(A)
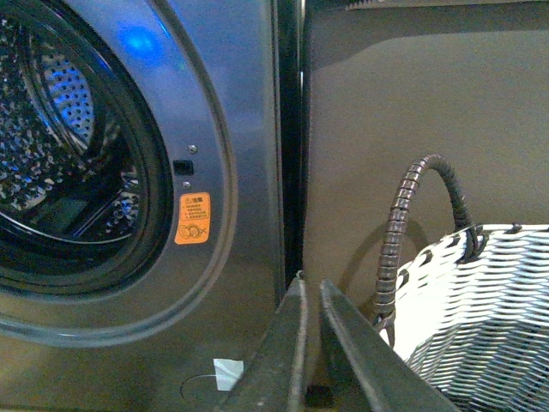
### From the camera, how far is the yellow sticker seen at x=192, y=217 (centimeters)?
34.5 centimeters.

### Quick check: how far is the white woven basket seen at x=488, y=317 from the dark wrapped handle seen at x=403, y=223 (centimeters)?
24.0 centimeters.

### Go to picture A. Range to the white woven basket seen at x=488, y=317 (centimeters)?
35.5 centimeters.

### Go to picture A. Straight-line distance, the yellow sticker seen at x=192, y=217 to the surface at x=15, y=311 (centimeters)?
31.5 centimeters.

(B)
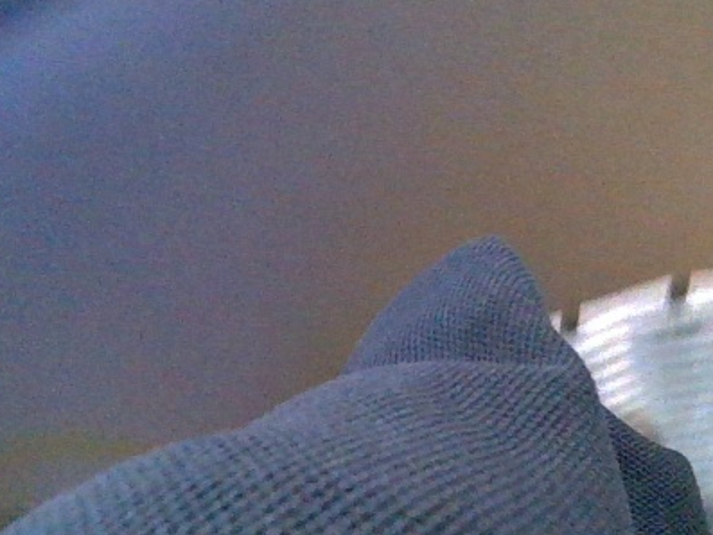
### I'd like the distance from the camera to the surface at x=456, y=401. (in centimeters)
7.1 centimeters.

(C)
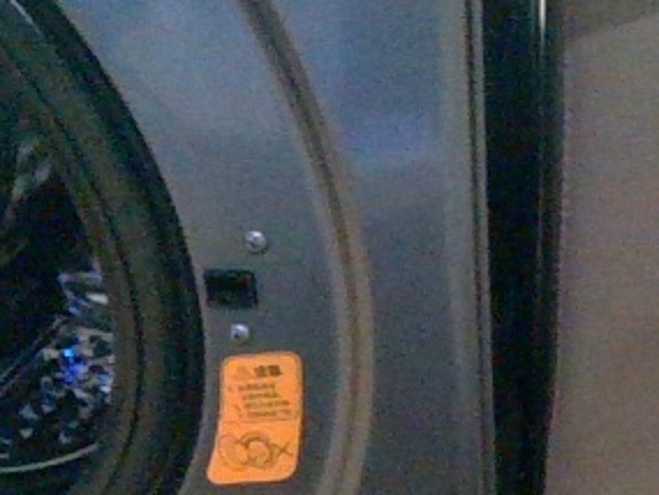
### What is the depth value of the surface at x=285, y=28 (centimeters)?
29.0 centimeters.

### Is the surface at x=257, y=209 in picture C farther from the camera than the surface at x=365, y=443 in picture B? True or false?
True.

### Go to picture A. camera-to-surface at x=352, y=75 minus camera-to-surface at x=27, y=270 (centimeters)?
-15.0 centimeters.

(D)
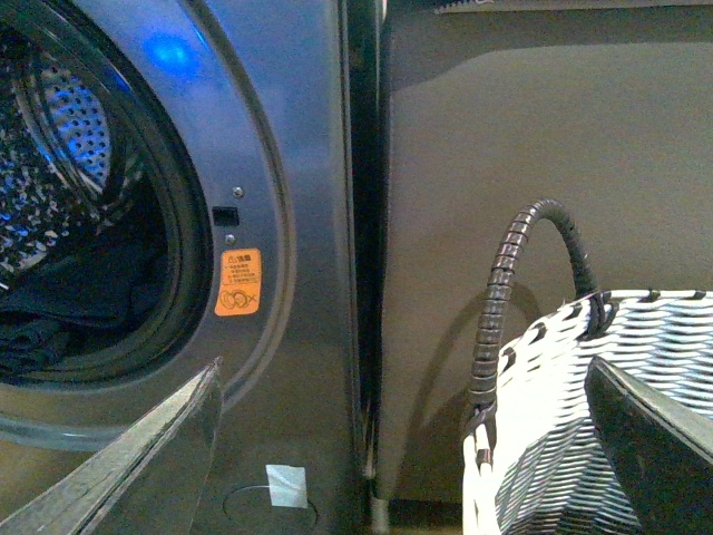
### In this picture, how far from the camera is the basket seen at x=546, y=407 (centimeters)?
31.6 centimeters.

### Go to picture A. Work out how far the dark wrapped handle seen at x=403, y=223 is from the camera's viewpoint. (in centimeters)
19.9 centimeters.

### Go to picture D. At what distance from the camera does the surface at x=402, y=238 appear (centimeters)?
34.4 centimeters.

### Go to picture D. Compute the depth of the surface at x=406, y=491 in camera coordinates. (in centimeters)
50.2 centimeters.

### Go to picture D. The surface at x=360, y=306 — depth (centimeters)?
37.3 centimeters.

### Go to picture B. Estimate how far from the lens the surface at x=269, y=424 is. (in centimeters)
6.7 centimeters.

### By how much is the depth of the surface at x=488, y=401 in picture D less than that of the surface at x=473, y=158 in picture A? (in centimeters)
10.6 centimeters.

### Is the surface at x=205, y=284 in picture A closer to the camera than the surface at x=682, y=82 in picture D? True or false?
False.

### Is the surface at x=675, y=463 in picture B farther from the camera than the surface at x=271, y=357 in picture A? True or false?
True.

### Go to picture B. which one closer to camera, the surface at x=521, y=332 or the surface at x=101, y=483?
The surface at x=101, y=483.

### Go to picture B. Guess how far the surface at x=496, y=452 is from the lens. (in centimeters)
6.4 centimeters.

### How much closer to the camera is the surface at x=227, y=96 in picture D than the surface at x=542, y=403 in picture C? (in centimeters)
9.2 centimeters.

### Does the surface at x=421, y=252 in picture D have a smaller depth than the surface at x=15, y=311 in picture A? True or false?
True.

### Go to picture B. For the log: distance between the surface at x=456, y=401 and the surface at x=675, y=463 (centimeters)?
8.0 centimeters.

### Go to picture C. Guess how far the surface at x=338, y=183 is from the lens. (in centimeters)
30.8 centimeters.

